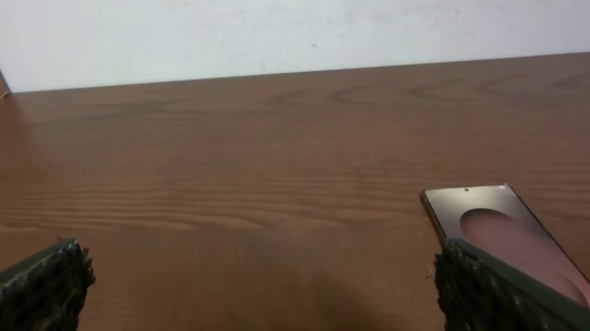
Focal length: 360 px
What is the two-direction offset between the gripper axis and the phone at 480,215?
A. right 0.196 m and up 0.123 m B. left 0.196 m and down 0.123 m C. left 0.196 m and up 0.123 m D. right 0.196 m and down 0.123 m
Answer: D. right 0.196 m and down 0.123 m
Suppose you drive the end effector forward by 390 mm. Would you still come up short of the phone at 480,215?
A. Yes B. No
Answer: B. No
